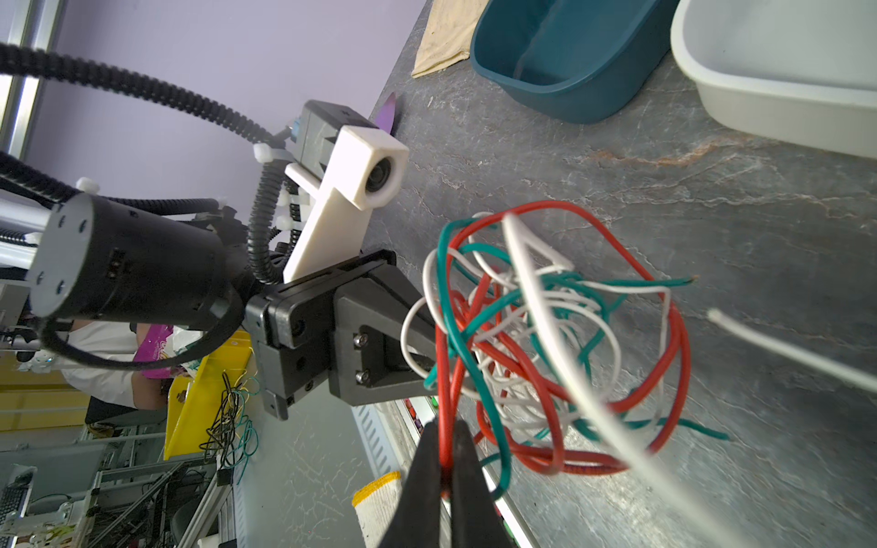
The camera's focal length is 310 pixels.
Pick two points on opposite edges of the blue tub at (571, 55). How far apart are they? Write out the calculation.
Actual size ~ 15.1 cm
Opposite edges: (471, 61), (659, 61)
Size in pixels = 659 - 471 = 188 px
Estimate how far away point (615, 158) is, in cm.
24.5
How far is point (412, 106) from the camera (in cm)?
47.6
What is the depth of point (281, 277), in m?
0.173
